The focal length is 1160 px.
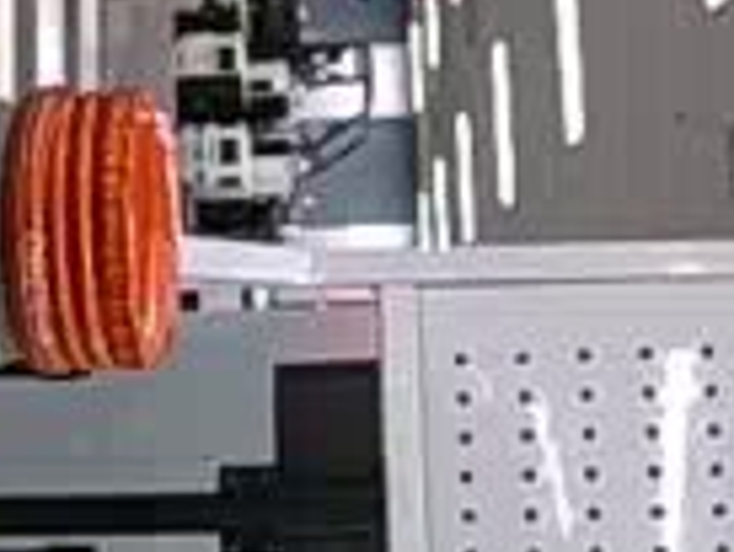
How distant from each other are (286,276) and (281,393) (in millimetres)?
1044

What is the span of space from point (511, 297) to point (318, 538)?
0.984 metres

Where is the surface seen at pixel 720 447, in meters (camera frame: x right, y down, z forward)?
(0.139, 0.069, 0.499)

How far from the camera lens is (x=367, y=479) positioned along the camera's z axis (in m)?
1.451

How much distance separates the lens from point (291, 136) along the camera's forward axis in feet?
27.275

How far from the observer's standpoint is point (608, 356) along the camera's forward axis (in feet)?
1.637

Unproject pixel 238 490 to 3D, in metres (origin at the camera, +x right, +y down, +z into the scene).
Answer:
(-0.158, 0.255, 1.388)

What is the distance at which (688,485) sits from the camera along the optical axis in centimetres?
49.7

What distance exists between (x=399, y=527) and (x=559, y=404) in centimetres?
8.3

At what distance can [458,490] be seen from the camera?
0.490 metres

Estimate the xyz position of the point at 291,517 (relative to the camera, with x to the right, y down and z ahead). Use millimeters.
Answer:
(-94, 284, 1383)

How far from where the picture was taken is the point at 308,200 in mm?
8413

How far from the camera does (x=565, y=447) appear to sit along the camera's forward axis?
0.495 metres

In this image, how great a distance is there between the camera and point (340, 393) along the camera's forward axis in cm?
150.3

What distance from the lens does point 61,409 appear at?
2.054 m
